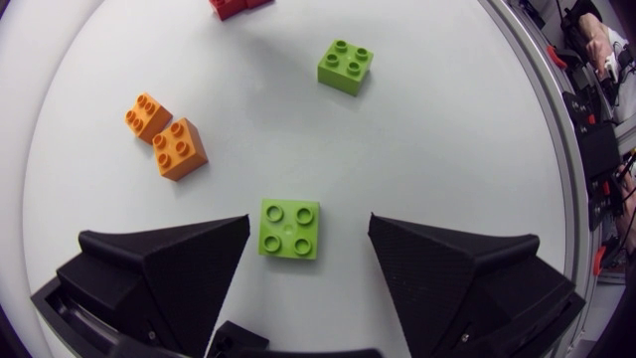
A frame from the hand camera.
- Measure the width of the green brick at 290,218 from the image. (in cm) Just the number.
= 3.0
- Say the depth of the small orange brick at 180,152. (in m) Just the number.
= 0.127
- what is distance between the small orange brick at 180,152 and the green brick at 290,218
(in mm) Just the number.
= 80
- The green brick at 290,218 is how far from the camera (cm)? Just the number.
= 11.6
